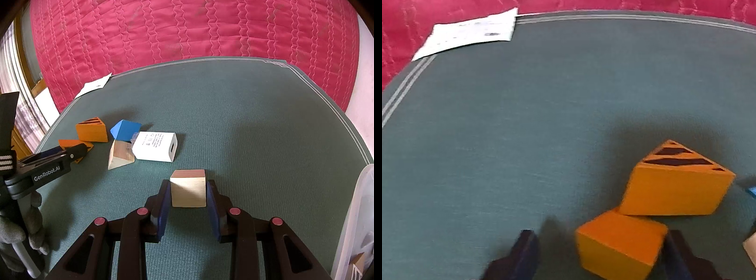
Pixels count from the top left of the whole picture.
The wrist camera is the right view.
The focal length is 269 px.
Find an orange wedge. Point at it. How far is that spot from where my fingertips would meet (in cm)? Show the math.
Where the fingertips would meet: at (602, 233), depth ~ 13.1 cm
Orange wedge: at (621, 253), depth ~ 9.6 cm
Ahead = object depth - fingertip depth = 9.6 - 13.1 = -3.5 cm
Right of the fingertips ~ 0.7 cm
Down from the fingertips ~ -0.1 cm
Distance = sqrt(ahead**2 + right**2 + down**2) = sqrt((-3.5)**2 + 0.7**2 + (-0.1)**2) = 3.6 cm
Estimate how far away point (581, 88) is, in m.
0.227
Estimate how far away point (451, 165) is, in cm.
16.8
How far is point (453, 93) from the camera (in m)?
0.228
